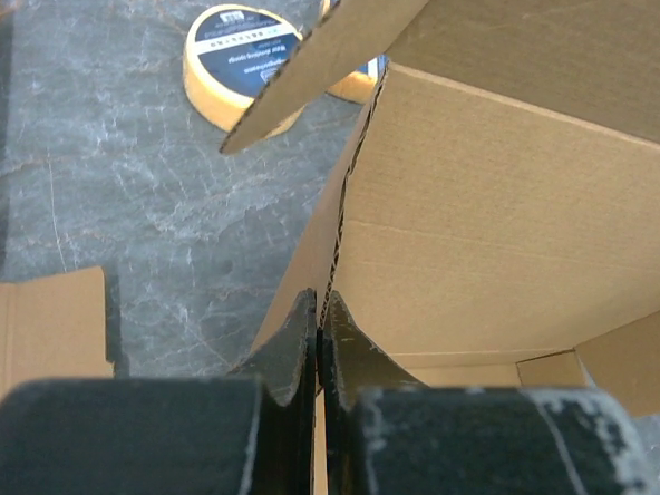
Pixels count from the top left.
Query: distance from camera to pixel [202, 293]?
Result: 309 mm
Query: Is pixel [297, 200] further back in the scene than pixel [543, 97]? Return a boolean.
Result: true
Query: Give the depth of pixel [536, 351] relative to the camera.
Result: 335 mm
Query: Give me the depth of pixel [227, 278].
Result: 320 mm
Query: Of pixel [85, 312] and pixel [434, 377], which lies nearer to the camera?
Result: pixel [85, 312]
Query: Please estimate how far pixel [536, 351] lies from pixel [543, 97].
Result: 260 mm
